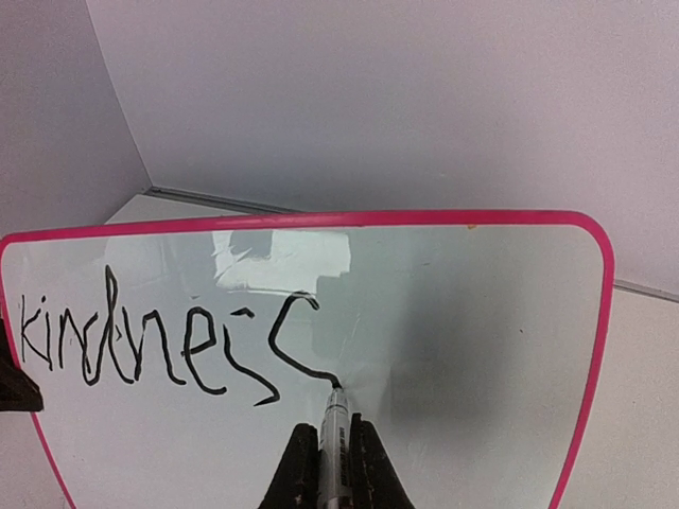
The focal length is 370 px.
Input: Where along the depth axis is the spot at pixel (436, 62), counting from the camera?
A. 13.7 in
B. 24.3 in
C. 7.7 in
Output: A. 13.7 in
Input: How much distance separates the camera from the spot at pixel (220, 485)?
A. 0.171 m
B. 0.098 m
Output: A. 0.171 m
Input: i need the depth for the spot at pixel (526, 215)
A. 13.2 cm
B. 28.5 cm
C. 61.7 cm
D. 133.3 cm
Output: A. 13.2 cm
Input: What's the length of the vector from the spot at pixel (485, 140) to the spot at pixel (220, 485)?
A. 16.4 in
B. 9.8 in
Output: A. 16.4 in
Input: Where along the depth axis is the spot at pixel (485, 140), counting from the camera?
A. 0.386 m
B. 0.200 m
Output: A. 0.386 m
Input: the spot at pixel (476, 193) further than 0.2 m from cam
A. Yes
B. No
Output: A. Yes
